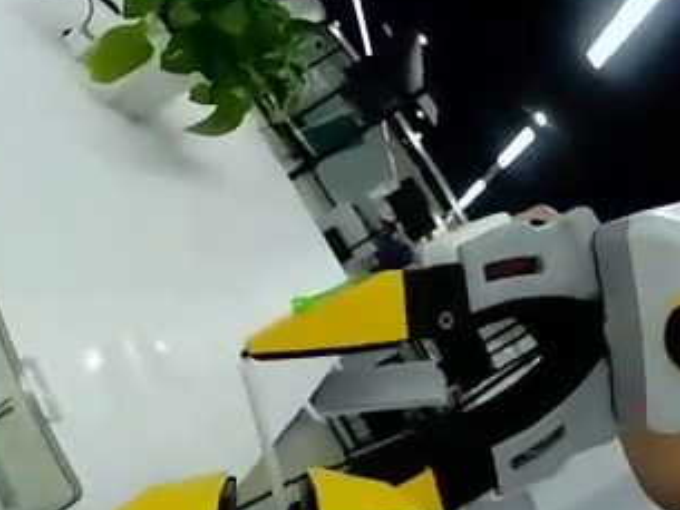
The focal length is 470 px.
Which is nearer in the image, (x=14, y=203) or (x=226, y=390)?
(x=14, y=203)

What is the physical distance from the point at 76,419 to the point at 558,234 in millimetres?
280

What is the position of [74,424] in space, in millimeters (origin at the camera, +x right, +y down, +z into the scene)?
(-161, 106, 243)

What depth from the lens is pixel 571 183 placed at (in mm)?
4249

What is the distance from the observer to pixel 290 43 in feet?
1.94

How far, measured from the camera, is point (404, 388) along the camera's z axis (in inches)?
53.73

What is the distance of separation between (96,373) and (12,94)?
0.925 feet

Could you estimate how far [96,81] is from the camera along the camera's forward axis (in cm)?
50.7

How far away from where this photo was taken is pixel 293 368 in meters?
0.68

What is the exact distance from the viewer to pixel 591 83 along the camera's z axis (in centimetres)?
320.0

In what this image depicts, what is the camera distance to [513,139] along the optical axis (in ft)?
15.13

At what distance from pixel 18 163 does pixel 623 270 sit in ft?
1.34

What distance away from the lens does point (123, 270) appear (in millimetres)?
396

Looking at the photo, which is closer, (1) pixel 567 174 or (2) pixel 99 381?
(2) pixel 99 381

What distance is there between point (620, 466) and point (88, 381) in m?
2.57

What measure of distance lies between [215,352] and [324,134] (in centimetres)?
170.3

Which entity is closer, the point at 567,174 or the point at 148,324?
the point at 148,324

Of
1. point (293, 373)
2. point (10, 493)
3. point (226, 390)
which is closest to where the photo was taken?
point (10, 493)

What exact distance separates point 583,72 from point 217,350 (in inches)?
149.25

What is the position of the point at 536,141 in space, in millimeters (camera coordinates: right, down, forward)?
(2010, -1134, 4371)

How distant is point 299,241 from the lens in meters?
1.28

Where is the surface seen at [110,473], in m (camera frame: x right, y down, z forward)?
(-0.141, 0.139, 0.247)

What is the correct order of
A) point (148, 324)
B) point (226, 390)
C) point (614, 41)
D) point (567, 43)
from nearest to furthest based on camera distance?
1. point (148, 324)
2. point (226, 390)
3. point (614, 41)
4. point (567, 43)
